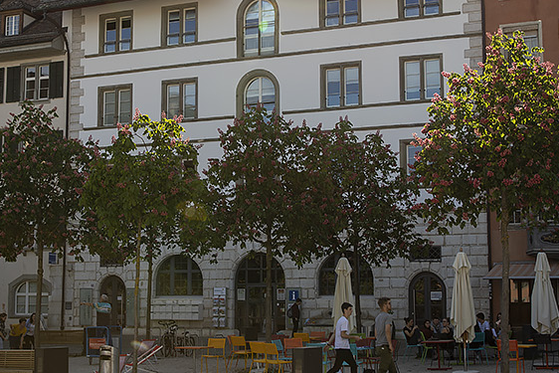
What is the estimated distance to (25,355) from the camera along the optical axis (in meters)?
24.5

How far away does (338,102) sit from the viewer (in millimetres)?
39521

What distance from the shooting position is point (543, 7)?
37.5 meters

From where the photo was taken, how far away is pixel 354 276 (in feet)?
116

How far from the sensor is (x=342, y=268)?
2862 centimetres

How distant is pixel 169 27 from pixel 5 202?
14827mm

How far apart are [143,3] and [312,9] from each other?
708cm

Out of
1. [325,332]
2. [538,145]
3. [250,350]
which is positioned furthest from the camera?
[325,332]

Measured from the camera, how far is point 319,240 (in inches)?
1267

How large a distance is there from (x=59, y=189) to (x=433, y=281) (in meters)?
13.4

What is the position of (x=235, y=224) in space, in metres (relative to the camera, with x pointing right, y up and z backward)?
(-1.27, -1.08, -32.30)

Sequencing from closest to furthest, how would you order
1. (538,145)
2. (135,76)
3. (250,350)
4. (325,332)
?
1. (538,145)
2. (250,350)
3. (325,332)
4. (135,76)

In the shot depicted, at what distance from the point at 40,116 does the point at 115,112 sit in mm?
11805

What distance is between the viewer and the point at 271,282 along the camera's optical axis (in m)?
32.3

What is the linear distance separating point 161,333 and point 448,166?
66.5 feet

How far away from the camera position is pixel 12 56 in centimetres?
4540

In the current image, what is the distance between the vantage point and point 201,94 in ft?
137

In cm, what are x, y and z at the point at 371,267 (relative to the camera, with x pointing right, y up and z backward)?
(305, -267, -3795)

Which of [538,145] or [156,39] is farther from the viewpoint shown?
[156,39]

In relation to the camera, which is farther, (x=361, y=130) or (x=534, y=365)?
(x=361, y=130)

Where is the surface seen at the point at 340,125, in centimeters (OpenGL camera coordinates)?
(183, 183, -3401)

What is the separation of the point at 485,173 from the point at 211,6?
932 inches

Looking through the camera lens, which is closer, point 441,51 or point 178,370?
point 178,370
